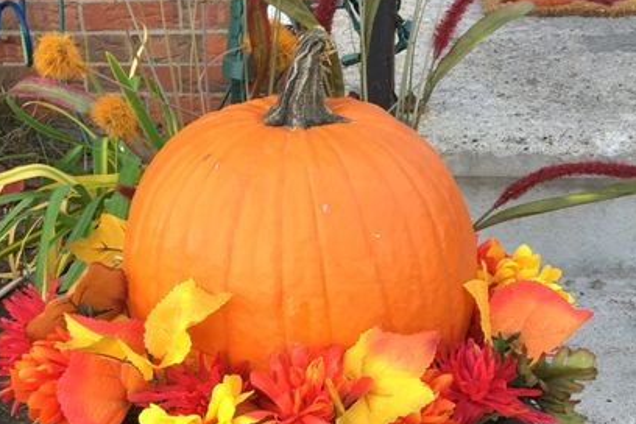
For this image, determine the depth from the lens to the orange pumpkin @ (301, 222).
About 49.1 in.
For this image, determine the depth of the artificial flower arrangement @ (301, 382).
About 47.6 in.
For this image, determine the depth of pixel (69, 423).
About 49.8 in.
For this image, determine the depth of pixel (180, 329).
About 48.2 in.
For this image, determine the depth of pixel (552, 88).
About 79.7 in.
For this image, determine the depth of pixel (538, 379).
About 51.3 in.
